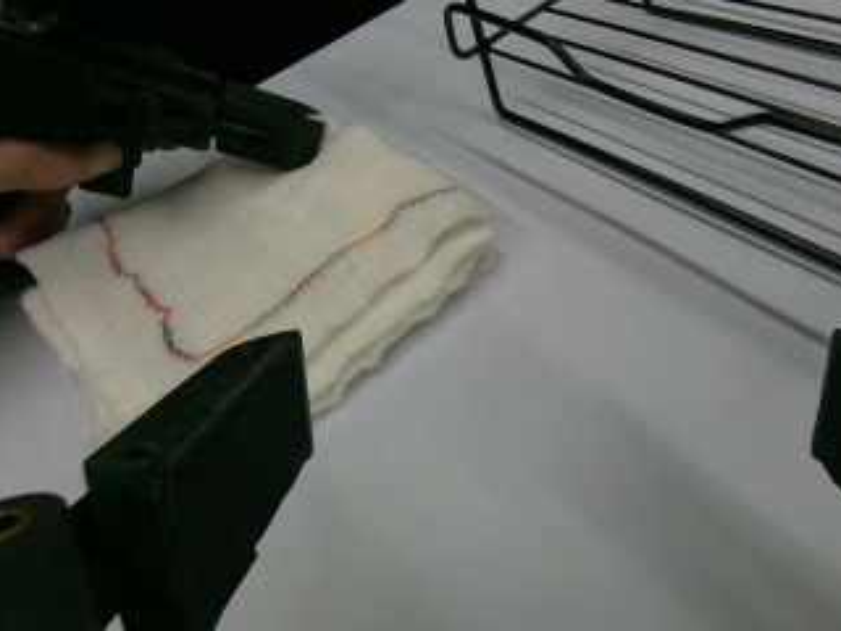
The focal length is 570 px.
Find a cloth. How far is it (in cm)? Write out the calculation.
Pixel: (329, 251)
Edge pixels: (78, 377), (464, 192)
Size in the image = √((464 − 78)² + (377 − 192)²) = 428 px
True size ≈ 15.0 cm
Depth = focal length × true size ÷ size in the image = 570 × 15.0 ÷ 428 = 20.0 cm
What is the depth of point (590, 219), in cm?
21.1
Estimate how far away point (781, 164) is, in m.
0.208
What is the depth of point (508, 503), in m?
0.151
